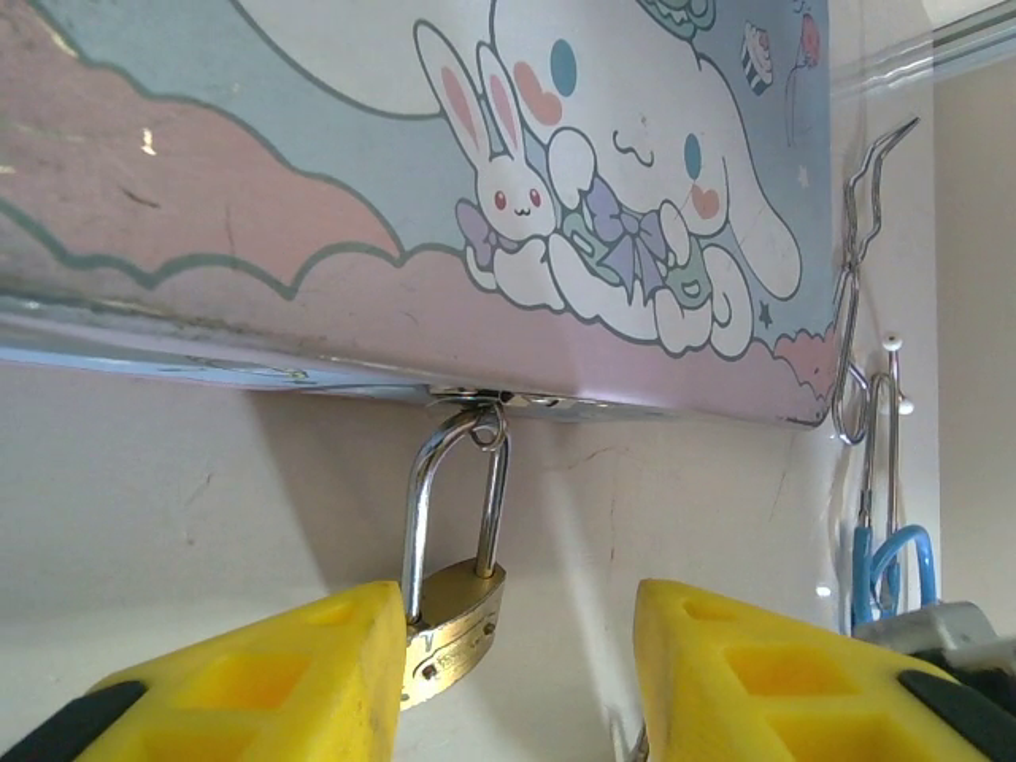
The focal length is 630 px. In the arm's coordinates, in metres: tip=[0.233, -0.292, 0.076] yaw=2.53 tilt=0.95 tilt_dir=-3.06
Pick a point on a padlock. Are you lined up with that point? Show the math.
Padlock: at (453, 611)
Spot straight below the gripper: (315, 561)
Gap right in the picture ≈ 0.021 m
Gap up in the picture ≈ -0.011 m
Picture right, in the arm's axes = (cos(yaw), sin(yaw)) = (cos(2.53), sin(2.53)) = (-0.819, 0.574)
Picture up, in the arm's axes = (-sin(yaw), cos(yaw)) = (-0.574, -0.819)
Move = gap right · picture right + gap up · picture up = 0.021 · (-0.819, 0.574) + (-0.011) · (-0.574, -0.819) = (-0.011, 0.021) m
Goal = tip + move = (0.233, -0.292) + (-0.011, 0.021) = (0.222, -0.271) m
Length of the move = √((-0.011)² + 0.021²) = 0.024 m
Lined up (within 0.02 m)? 0.024 ≥ 0.02, so no
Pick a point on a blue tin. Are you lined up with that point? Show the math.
Blue tin: at (318, 207)
Spot straight below the gripper: (315, 561)
Gap right in the picture ≈ -0.041 m
Gap up in the picture ≈ 0.048 m
Picture right, in the arm's axes = (cos(yaw), sin(yaw)) = (cos(2.53), sin(2.53)) = (-0.819, 0.574)
Picture up, in the arm's axes = (-sin(yaw), cos(yaw)) = (-0.574, -0.819)
Move = gap right · picture right + gap up · picture up = -0.041 · (-0.819, 0.574) + 0.048 · (-0.574, -0.819) = (0.006, -0.063) m
Goal = tip + move = (0.233, -0.292) + (0.006, -0.063) = (0.239, -0.355) m
Length of the move = √(0.006² + (-0.063)²) = 0.063 m
Lined up (within 0.02 m)? 0.063 ≥ 0.02, so no
